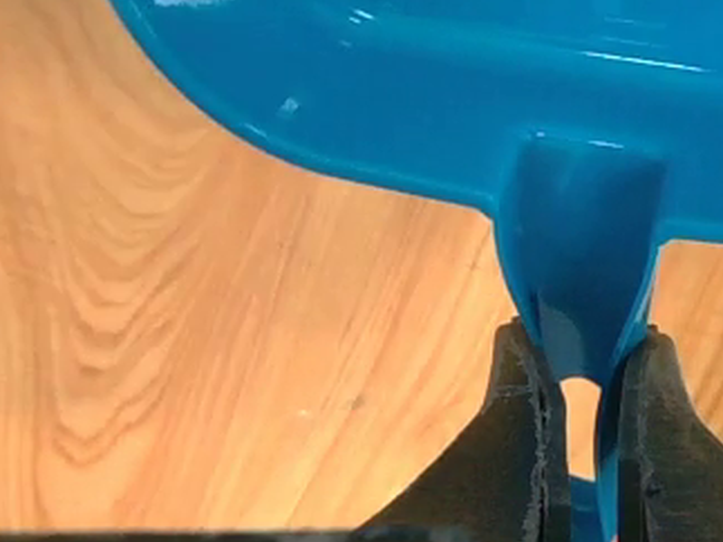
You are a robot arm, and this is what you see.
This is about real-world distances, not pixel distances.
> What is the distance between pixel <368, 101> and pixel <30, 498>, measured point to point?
18.1 centimeters
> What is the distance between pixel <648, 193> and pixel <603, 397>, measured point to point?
2.6 centimeters
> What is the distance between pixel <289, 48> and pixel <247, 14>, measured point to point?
0.7 centimeters
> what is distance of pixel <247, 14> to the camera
13.2 centimeters
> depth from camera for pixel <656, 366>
11.8 centimeters
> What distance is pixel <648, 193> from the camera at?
11.7 centimeters
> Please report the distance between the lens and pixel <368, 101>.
12.9 centimeters
